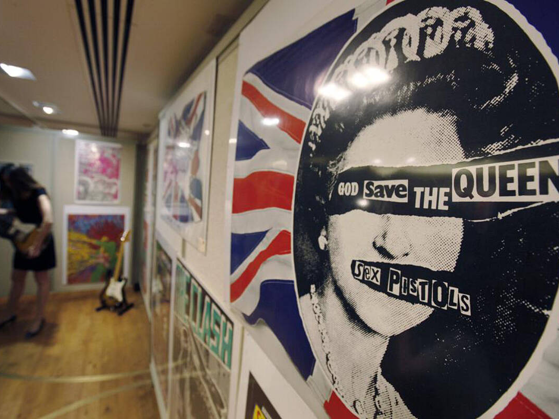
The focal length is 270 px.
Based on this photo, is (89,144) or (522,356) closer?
(522,356)

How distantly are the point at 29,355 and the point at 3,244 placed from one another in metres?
1.81

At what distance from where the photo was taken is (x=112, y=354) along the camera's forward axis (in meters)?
2.63

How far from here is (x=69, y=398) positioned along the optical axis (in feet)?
6.73

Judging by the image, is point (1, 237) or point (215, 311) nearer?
point (215, 311)

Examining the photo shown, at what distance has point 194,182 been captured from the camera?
1260 millimetres

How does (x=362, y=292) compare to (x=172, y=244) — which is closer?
(x=362, y=292)

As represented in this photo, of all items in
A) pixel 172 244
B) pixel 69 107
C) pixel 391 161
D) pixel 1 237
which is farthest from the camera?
pixel 1 237

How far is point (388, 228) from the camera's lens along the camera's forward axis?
1.22ft

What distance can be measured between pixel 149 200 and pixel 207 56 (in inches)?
99.6

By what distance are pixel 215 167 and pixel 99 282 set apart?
13.4ft

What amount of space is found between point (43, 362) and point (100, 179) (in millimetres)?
2434

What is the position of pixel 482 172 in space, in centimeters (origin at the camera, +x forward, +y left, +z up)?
(29, -20, 4)

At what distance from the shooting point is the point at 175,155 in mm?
1721

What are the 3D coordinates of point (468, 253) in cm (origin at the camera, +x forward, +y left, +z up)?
(29, -20, -5)

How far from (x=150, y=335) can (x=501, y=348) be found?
3.03m

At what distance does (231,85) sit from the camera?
97 centimetres

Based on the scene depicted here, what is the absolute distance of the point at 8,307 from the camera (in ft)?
9.26

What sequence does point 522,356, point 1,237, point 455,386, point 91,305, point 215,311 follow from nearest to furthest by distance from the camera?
point 522,356
point 455,386
point 215,311
point 1,237
point 91,305

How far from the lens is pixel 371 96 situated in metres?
0.41

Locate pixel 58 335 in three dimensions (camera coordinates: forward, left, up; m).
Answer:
(2.80, 2.37, -1.35)

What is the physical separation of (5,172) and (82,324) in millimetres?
1852

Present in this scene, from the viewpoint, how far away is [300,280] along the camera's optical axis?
534 millimetres
